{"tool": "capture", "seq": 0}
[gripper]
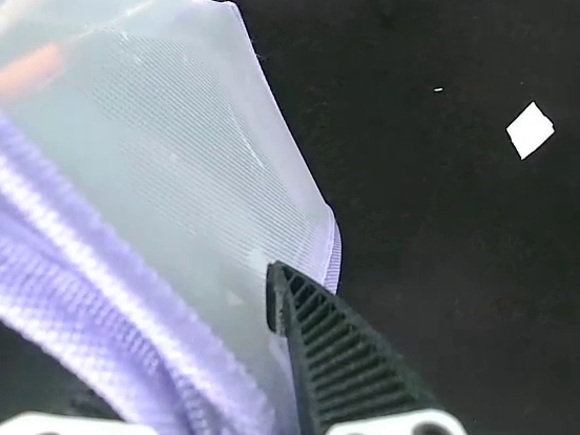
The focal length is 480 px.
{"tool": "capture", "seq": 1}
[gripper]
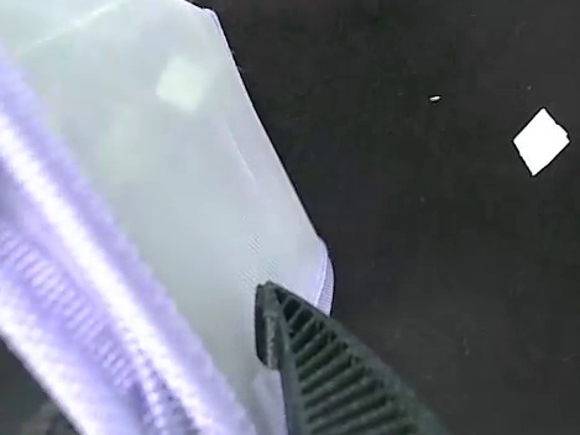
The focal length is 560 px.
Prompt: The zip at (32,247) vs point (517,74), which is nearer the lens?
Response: the zip at (32,247)

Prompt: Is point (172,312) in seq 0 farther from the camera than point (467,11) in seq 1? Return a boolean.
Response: false

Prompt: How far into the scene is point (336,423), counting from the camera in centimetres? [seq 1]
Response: about 9.2 cm

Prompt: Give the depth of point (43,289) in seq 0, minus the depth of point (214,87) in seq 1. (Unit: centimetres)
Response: -14.1 cm

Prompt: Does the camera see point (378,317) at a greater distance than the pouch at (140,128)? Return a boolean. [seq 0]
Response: true

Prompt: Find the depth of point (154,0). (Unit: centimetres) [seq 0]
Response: about 22.1 cm

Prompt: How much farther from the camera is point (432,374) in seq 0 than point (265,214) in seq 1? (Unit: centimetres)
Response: 4.8 cm

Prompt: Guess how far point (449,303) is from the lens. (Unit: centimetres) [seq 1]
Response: about 27.9 cm

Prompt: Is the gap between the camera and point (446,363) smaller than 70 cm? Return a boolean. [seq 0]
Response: true

